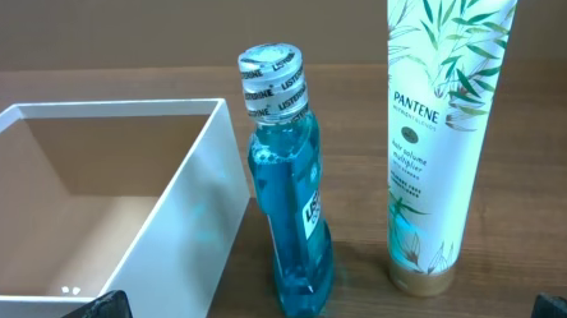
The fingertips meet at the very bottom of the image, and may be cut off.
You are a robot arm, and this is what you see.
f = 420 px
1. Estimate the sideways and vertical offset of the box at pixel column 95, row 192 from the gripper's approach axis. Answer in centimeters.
left 23.9 centimeters and down 12.0 centimeters
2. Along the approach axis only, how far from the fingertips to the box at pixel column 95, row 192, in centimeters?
27.3 centimeters
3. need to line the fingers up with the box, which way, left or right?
left
